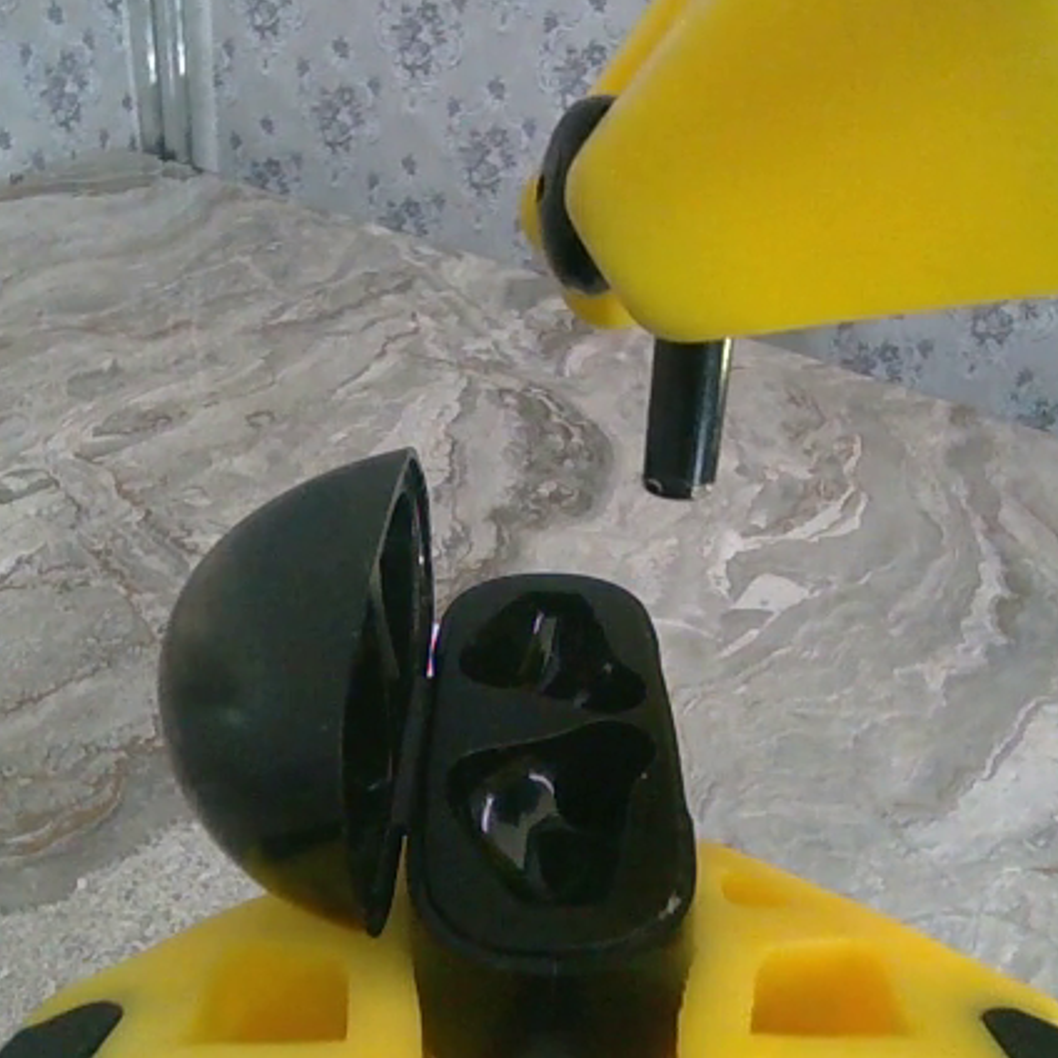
(1) The case lid should sit in the middle of the final image. Adding canvas is not allowed, only trimming: which side, left or right? Format: JSON
Solution: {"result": "right"}
(2) Would nudging the camera rightward bring the case lid closer to the middle of the view? Format: JSON
Solution: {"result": "no"}
